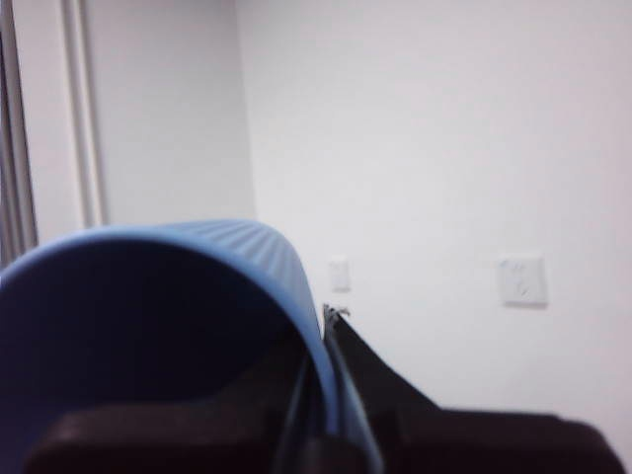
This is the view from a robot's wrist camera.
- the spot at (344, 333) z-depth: 113 mm
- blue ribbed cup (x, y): (169, 297)
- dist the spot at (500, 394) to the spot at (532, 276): 253 mm
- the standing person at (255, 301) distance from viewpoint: Standing person not found
